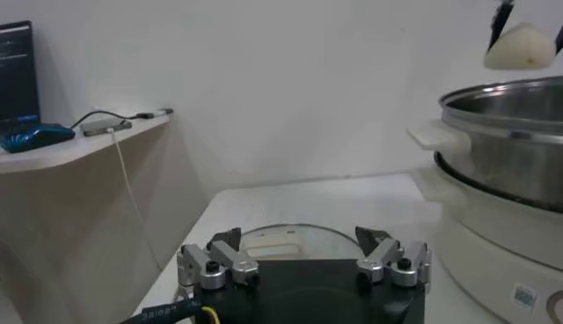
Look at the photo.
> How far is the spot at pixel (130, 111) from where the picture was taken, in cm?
The camera is 73.1 cm from the spot at pixel (130, 111).
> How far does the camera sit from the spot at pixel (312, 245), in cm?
Close to 47.9 cm.
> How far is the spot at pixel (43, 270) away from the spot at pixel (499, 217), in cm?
My estimate is 121.1 cm.
